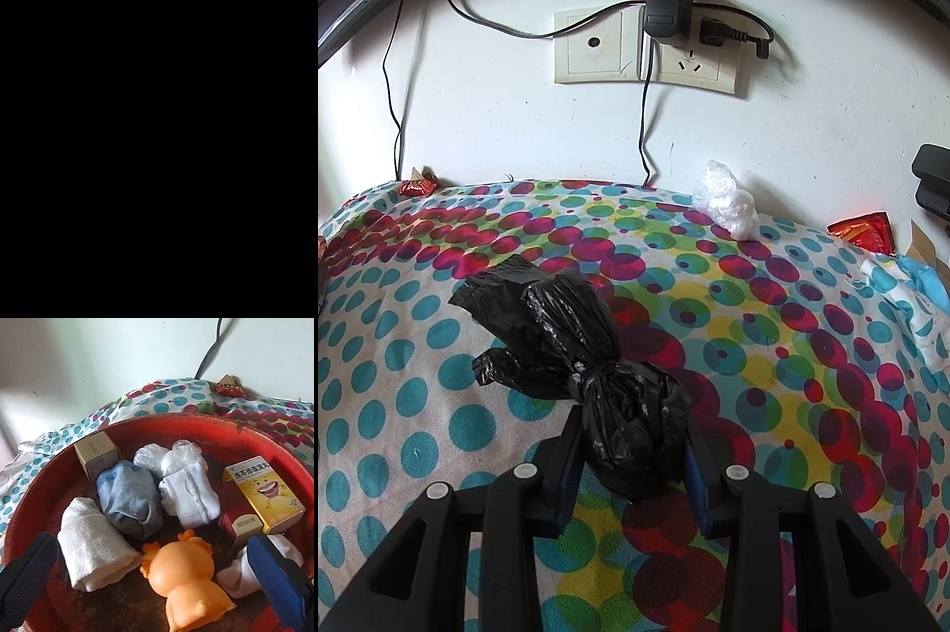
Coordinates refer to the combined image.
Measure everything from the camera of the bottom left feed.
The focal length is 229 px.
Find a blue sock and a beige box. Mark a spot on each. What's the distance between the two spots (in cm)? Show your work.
Blue sock: pixel (131, 503), depth ≈ 19.2 cm
Beige box: pixel (97, 455), depth ≈ 24.9 cm
Gap in the image plane ≈ 6.2 cm
Depth gap = 24.9 - 19.2 = 5.7 cm
Distance = sqrt(gap in the image plane^2 + depth gap^2) = sqrt(6.2^2 + 5.7^2) = 8.4 cm
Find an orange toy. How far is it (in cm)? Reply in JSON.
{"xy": [186, 584], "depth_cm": 14.5}
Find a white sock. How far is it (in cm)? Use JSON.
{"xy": [190, 499], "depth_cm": 19.7}
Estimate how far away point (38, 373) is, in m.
0.520
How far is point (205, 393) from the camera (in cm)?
38.8
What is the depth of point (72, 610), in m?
0.168
